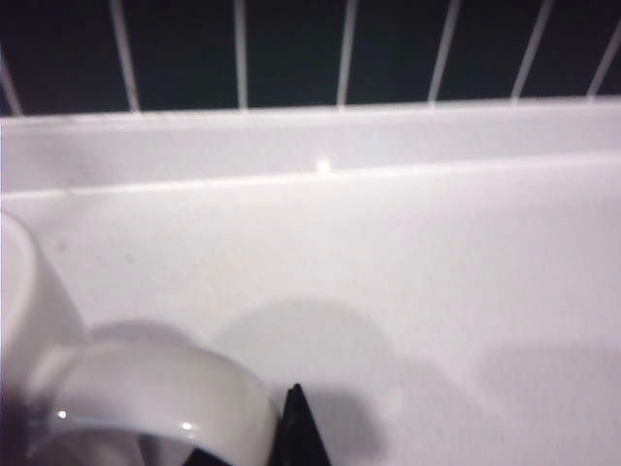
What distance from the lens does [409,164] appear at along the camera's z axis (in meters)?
0.386

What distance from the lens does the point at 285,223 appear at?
0.321 metres

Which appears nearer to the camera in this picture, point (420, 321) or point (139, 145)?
point (420, 321)

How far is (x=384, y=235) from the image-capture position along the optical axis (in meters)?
0.315

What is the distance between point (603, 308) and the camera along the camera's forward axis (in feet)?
0.882

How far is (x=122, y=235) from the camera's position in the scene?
30.2 centimetres

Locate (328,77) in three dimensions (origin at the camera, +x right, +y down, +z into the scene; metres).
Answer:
(0.010, -0.119, 0.341)

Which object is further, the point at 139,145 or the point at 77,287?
the point at 139,145

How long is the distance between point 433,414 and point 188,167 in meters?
0.246

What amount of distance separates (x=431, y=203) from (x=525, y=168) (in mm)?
115

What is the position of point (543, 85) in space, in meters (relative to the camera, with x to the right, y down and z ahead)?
(0.197, -0.126, 0.384)

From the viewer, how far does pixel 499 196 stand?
36.4 centimetres

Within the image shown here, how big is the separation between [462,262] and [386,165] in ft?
0.399

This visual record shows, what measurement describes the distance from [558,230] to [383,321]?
170 mm

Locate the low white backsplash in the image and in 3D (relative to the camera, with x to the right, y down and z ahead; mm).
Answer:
(310, 146), at (-4, -69, 354)

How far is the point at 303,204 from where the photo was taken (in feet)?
1.121

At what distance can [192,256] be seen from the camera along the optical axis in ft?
0.945

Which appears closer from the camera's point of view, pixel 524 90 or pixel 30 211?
pixel 30 211
